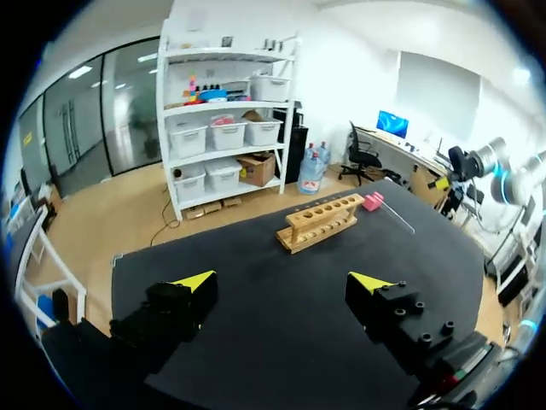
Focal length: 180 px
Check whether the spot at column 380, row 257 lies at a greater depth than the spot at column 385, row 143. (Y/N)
N
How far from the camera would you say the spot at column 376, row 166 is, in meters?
2.16 meters
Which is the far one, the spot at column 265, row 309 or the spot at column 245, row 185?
the spot at column 245, row 185
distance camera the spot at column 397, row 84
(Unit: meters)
1.92 meters
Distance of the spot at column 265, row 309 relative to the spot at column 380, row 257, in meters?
0.31 meters
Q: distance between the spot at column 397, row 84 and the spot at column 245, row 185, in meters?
2.87 meters
